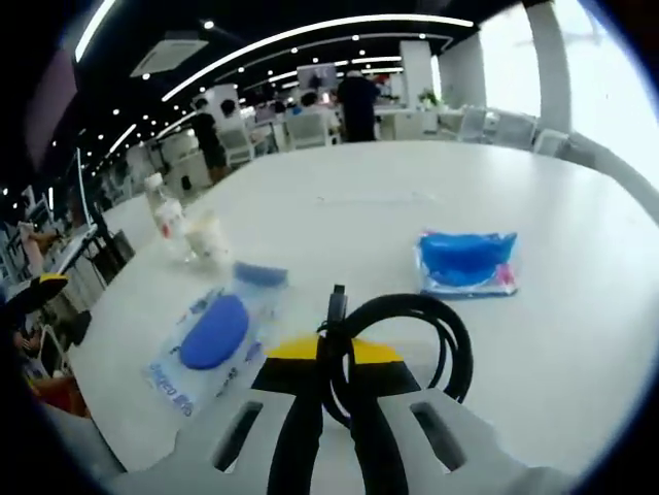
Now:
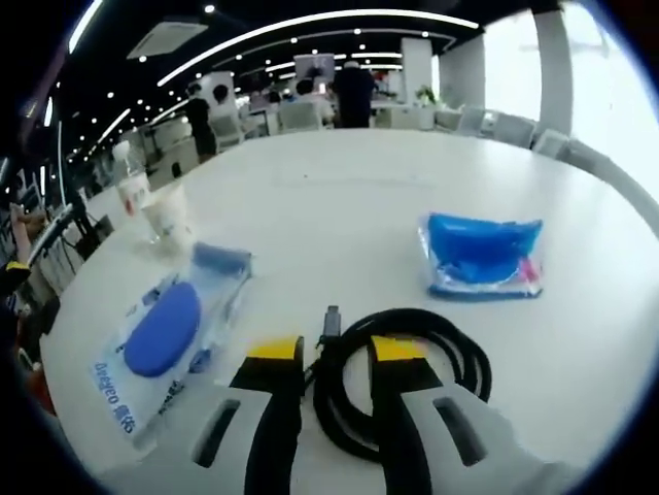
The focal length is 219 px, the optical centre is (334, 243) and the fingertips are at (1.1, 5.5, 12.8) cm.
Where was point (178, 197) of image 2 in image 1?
[215, 225]
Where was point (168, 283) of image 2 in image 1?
[214, 295]
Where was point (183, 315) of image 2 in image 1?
[233, 319]
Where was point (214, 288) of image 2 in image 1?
[258, 297]
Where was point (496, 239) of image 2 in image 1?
[475, 251]
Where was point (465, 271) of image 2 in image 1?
[450, 277]
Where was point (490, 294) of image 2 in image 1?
[471, 294]
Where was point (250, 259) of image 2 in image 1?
[286, 274]
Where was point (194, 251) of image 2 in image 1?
[235, 269]
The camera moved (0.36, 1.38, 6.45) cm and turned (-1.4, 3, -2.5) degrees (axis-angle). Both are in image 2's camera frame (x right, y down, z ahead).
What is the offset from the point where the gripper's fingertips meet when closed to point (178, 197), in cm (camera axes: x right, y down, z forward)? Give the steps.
Same point in image 1: (215, 225)
Lens distortion: too large to triangulate
Estimated depth ~ 22.2 cm
Right of the camera ~ -19.8 cm
Down from the camera ~ -5.8 cm
From the fingertips = (right, down, depth) - fingertips = (-19.8, -5.8, 22.2) - (1.1, 5.5, 12.8) = (-20.9, -11.3, 9.4) cm
Between the fingers? no
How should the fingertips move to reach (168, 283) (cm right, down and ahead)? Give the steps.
Same point in image 1: (214, 295)
Lens distortion: too large to triangulate
Estimated depth ~ 18.7 cm
Right of the camera ~ -18.3 cm
Down from the camera ~ 4.4 cm
From the fingertips = (right, down, depth) - fingertips = (-18.3, 4.4, 18.7) - (1.1, 5.5, 12.8) = (-19.4, -1.1, 5.9) cm
Between the fingers? no
